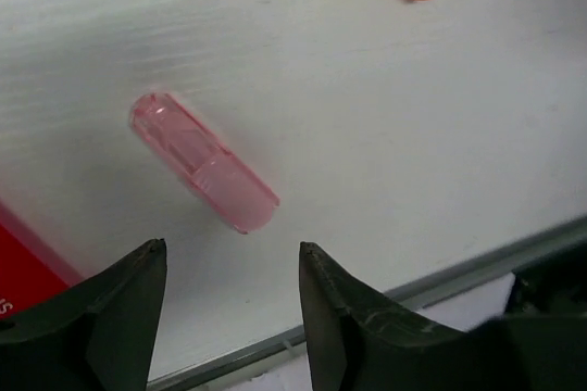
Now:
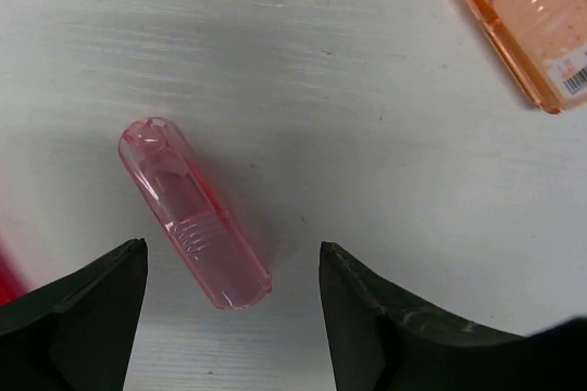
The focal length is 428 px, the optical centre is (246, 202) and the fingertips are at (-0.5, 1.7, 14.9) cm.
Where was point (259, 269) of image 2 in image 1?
[268, 190]
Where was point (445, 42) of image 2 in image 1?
out of view
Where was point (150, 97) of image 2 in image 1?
[145, 76]
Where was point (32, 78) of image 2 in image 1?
[44, 90]
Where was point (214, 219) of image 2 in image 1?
[223, 159]
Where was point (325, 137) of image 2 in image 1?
[283, 68]
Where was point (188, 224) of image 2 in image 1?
[203, 169]
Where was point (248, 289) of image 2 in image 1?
[263, 209]
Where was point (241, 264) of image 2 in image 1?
[252, 188]
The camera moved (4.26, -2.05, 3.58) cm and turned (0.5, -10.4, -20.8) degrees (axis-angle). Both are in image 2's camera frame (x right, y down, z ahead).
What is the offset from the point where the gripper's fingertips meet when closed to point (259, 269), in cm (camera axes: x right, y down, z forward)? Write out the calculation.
In image 1: (268, 190)
Lens distortion: small
With the camera's turn undone = (268, 190) rotated by (-0.5, 10.4, 20.8) degrees = (348, 216)
Parallax in x = 348 - 259 = 89 px
Pixels from centre = 348 - 246 = 102 px
Depth = (focal length · move right - pixels from centre · move ahead) / parallax = (428 · 4.26 - 102 · 3.58) / 89 = (1823.28 - 365.16) / 89 = 1458.12 / 89 = 16.4 cm
Right of the camera = (x - centre x) · depth / focal length = (259 - 246) · 16.4 / 428 = 0.5 cm
Down from the camera = (y - centre y) · depth / focal length = (269 - 202) · 16.4 / 428 = 2.6 cm
Offset = (right, down, depth) - fingertips = (0.5, 2.6, 16.4) - (-0.5, 1.7, 14.9) = (1.0, 0.9, 1.5) cm
Is that point where the fingertips would close? maybe
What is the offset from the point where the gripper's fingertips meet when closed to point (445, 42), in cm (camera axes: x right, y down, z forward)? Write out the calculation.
In image 1: out of view, so can't triangulate
Depth ≈ 13.5 cm
Right of the camera = (x - centre x) · depth / focal length = (445 - 246) · 13.5 / 428 = 6.3 cm
Down from the camera = (y - centre y) · depth / focal length = (42 - 202) · 13.5 / 428 = -5.0 cm
Offset = (right, down, depth) - fingertips = (6.3, -5.0, 13.5) - (-0.5, 1.7, 14.9) = (6.8, -6.7, -1.4) cm
Is that point where the fingertips would close? no
